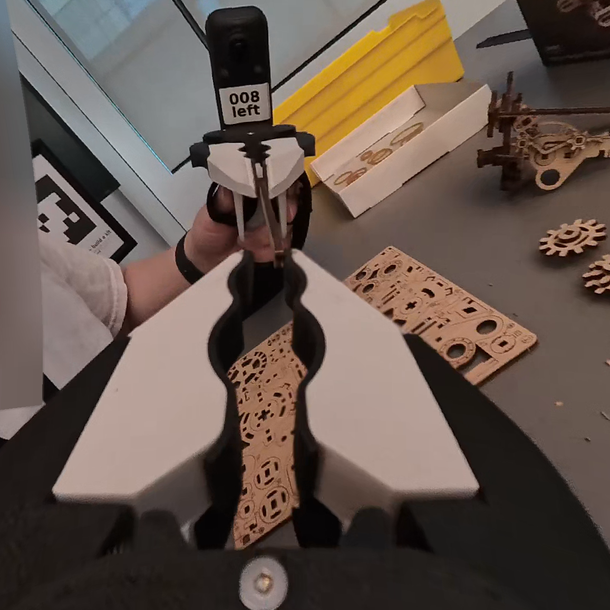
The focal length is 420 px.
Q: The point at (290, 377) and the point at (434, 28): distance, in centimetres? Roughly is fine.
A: 49 centimetres
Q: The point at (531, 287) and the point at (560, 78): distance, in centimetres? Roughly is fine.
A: 28 centimetres
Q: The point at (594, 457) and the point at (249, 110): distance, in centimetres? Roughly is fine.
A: 31 centimetres
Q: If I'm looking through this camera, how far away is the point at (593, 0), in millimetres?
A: 341 millimetres
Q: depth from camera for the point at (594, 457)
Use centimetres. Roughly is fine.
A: 16 centimetres
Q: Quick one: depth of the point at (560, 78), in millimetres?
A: 399 millimetres
